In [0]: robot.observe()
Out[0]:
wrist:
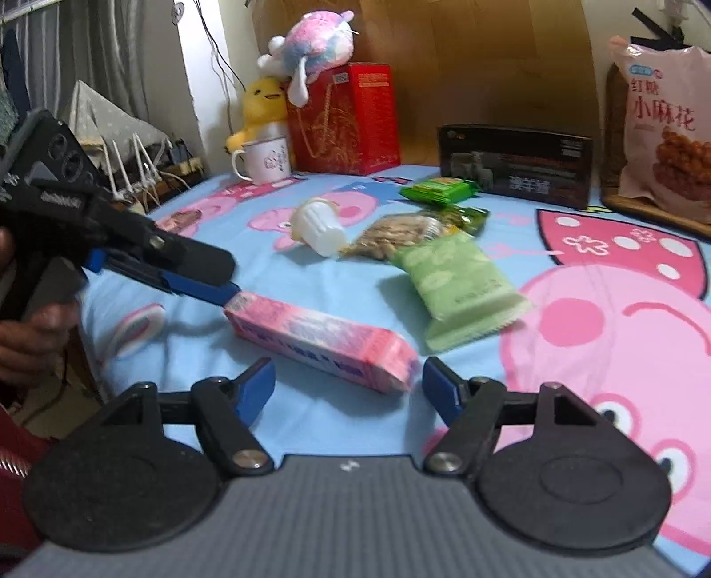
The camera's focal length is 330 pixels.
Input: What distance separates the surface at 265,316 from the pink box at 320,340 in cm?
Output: about 4.6 cm
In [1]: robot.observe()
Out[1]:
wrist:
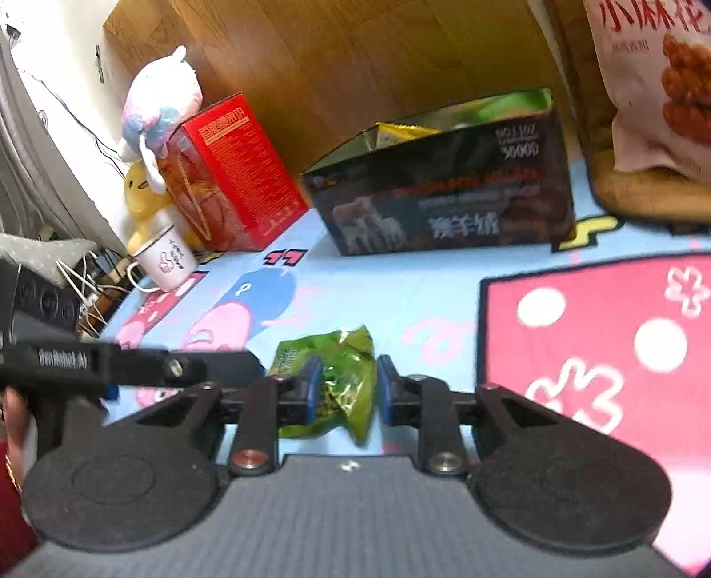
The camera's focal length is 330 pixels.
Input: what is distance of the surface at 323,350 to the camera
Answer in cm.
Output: about 15.9 cm
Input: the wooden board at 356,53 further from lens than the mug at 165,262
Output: no
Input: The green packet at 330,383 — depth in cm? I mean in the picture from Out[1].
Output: about 14.4 cm
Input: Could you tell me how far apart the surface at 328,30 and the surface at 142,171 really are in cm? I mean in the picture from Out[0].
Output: about 62.3 cm
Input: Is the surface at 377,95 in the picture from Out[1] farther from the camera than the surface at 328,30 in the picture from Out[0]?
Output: no
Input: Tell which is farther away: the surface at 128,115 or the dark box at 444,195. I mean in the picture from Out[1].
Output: the surface at 128,115
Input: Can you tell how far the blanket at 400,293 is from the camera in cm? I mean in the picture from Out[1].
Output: about 21.3 cm
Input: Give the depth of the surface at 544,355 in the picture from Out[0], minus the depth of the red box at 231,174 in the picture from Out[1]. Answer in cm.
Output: -22.6 cm
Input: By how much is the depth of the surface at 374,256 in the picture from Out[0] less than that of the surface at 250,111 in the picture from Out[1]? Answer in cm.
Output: 11.9 cm
